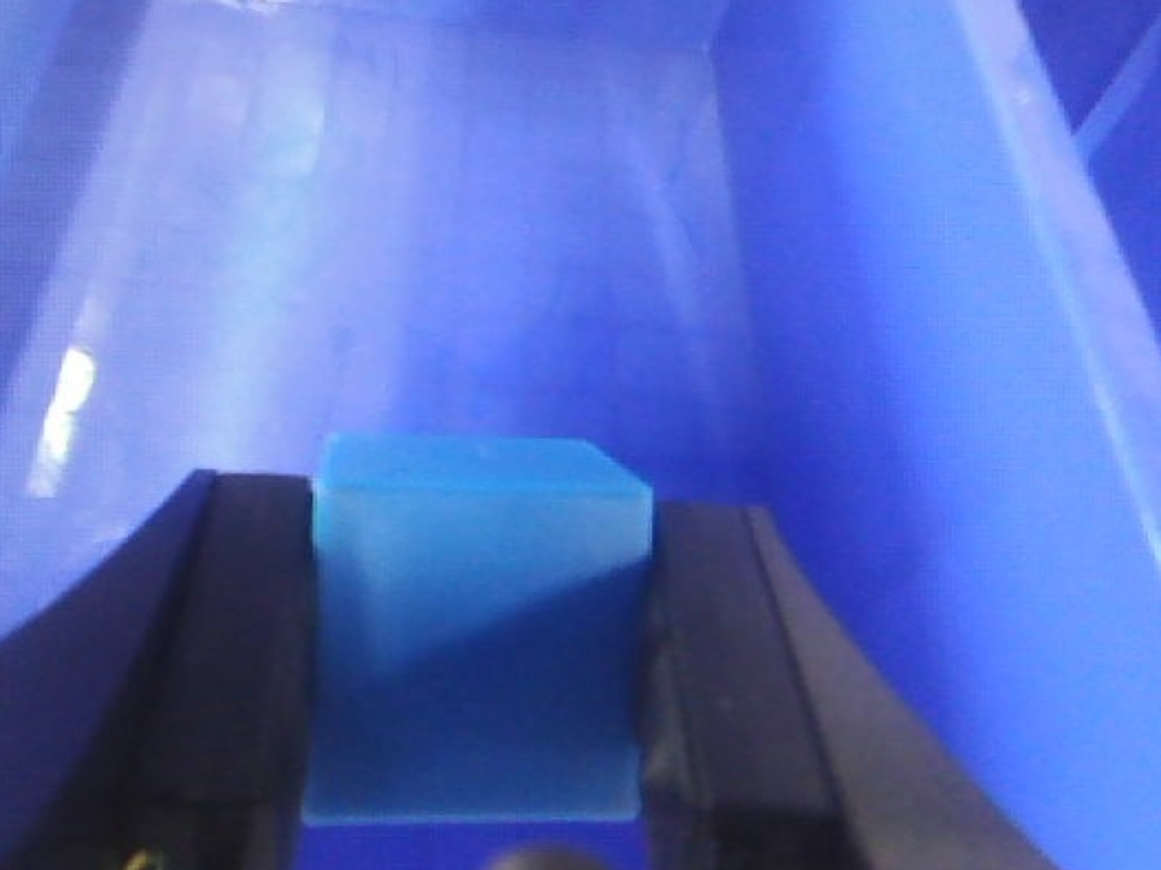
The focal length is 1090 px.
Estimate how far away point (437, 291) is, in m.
0.432
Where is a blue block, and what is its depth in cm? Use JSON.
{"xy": [483, 560], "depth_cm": 10.0}
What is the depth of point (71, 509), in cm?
35.9
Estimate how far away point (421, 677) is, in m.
0.103
